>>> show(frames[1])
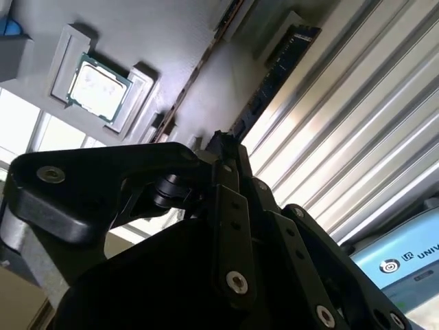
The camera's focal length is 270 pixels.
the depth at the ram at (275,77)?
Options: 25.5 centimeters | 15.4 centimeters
15.4 centimeters
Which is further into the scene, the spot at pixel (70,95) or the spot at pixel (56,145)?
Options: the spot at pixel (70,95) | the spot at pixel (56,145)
the spot at pixel (56,145)
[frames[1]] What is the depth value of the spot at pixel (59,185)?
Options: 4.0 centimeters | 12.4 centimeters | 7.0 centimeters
7.0 centimeters
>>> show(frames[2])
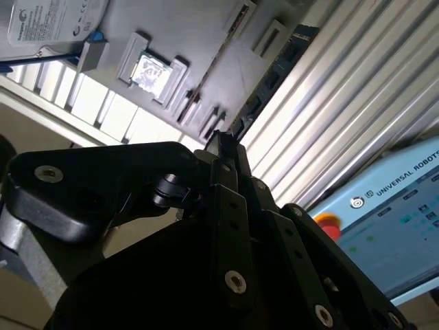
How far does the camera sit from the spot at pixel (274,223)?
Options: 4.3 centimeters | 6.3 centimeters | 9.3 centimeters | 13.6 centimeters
9.3 centimeters
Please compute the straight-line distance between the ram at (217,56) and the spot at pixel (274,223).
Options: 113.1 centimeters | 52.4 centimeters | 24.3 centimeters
24.3 centimeters
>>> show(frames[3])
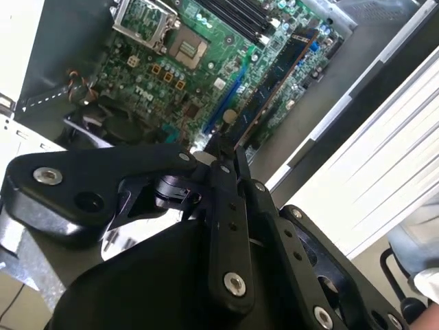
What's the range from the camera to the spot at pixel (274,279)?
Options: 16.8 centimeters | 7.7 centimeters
7.7 centimeters
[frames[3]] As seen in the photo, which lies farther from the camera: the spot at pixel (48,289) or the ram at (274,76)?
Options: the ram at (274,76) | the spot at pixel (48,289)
the ram at (274,76)
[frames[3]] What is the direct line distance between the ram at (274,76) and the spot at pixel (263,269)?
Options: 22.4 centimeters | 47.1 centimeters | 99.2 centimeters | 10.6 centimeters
10.6 centimeters
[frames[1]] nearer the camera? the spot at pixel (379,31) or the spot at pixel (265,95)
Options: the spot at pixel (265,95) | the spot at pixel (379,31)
the spot at pixel (265,95)
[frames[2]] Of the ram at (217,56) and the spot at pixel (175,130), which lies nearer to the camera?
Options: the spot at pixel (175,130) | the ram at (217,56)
the ram at (217,56)
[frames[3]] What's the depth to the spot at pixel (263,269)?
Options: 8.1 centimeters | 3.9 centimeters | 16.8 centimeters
8.1 centimeters
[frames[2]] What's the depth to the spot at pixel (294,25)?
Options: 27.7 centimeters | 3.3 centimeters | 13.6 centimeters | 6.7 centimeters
27.7 centimeters
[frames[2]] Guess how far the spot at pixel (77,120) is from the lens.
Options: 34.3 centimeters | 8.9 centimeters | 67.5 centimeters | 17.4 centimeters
34.3 centimeters
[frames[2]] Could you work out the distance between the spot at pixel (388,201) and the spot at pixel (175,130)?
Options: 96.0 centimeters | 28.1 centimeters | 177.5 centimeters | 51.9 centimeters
28.1 centimeters
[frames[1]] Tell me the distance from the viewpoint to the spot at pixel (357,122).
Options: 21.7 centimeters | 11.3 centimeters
21.7 centimeters
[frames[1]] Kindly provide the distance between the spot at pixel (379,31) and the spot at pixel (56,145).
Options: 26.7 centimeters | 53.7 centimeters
26.7 centimeters
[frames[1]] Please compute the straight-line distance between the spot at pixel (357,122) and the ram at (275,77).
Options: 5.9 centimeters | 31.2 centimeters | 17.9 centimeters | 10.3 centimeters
10.3 centimeters
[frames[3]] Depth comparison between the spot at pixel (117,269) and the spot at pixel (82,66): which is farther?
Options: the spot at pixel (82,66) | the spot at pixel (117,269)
the spot at pixel (82,66)
